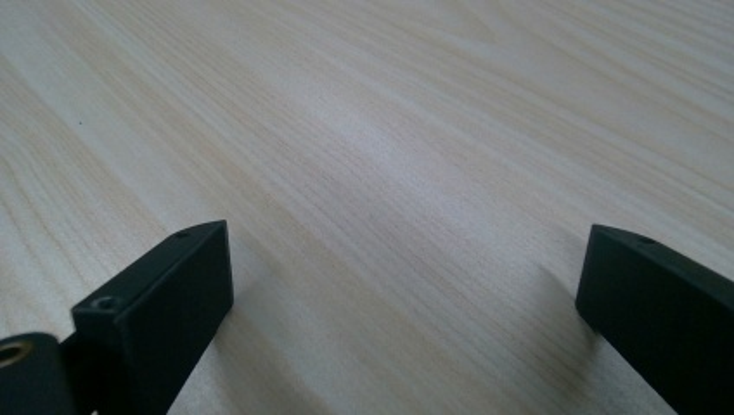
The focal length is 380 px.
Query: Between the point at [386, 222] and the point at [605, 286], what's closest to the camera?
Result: the point at [605, 286]
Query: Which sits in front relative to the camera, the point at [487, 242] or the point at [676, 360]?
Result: the point at [676, 360]
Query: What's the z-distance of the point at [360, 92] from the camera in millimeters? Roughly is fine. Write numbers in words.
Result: one hundred thirty-two millimetres
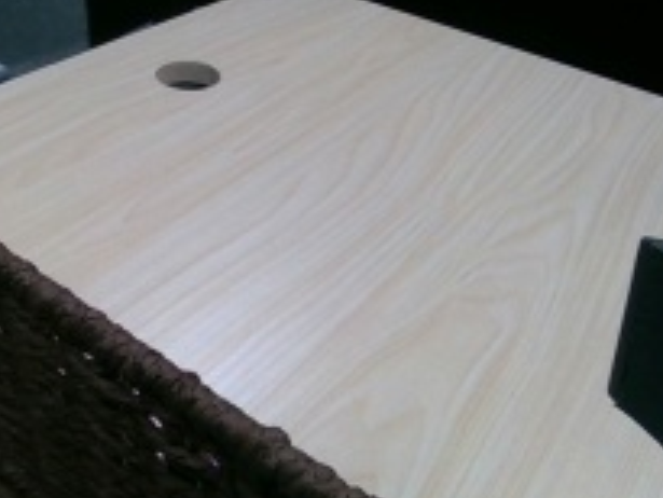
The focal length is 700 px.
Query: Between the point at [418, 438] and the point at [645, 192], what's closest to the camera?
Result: the point at [418, 438]
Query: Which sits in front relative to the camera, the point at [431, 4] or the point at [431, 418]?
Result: the point at [431, 418]
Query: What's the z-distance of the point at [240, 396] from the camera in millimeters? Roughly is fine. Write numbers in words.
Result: three hundred one millimetres
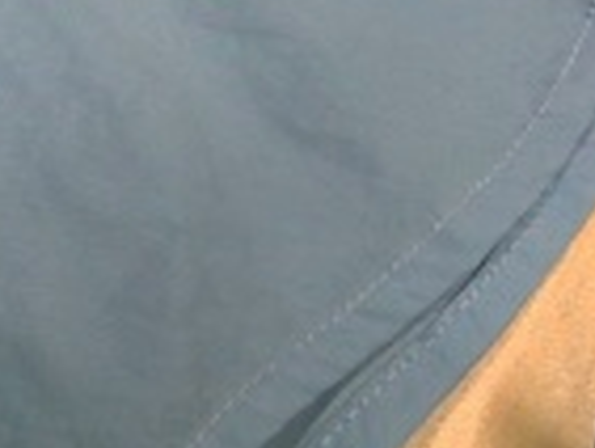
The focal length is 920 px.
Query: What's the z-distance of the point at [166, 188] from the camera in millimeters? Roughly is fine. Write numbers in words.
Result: one hundred eleven millimetres
